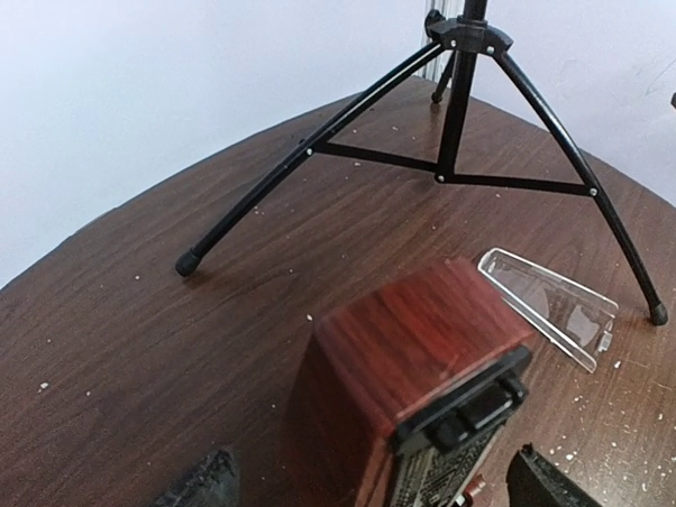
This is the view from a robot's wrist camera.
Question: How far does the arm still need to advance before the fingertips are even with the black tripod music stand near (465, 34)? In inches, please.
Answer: 9.8 inches.

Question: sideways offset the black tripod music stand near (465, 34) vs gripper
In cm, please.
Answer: 7.1 centimetres right.

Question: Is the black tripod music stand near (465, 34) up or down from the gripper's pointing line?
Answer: Up.

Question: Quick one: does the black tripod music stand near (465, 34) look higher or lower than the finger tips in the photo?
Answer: Higher.

